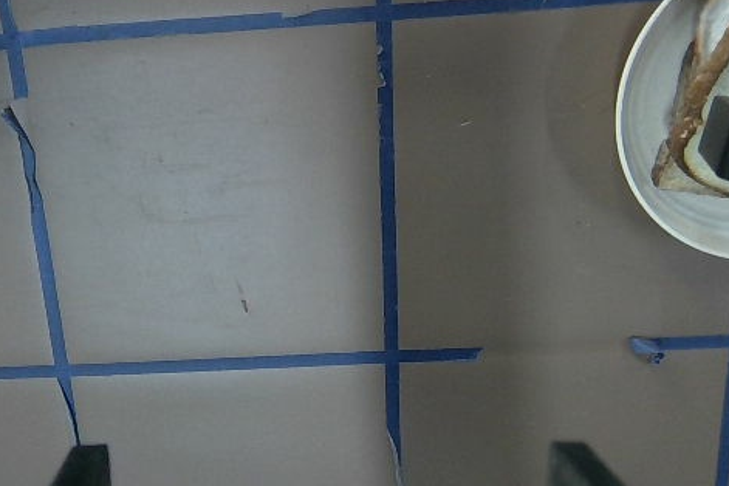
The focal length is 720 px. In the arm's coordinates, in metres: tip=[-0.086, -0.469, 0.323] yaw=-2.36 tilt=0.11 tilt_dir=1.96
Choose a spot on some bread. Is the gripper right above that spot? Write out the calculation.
Bread: pixel (722, 54)
Where the gripper would land: (308, 186)
Offset right in the picture ≈ 0.234 m
Offset up in the picture ≈ 0.082 m
Picture right, in the arm's axes = (cos(yaw), sin(yaw)) = (cos(-2.36), sin(-2.36)) = (-0.710, -0.704)
Picture up, in the arm's axes = (-sin(yaw), cos(yaw)) = (0.704, -0.710)
Move = offset right × picture right + offset up × picture up = 0.234 × (-0.710, -0.704) + 0.082 × (0.704, -0.710) = (-0.108, -0.223) m
Target = tip + move = (-0.086, -0.469) + (-0.108, -0.223) = (-0.194, -0.692) m
Length of the move = √((-0.108)² + (-0.223)²) = 0.248 m
Lined up (within 0.02 m)? 0.248 ≥ 0.02, so no
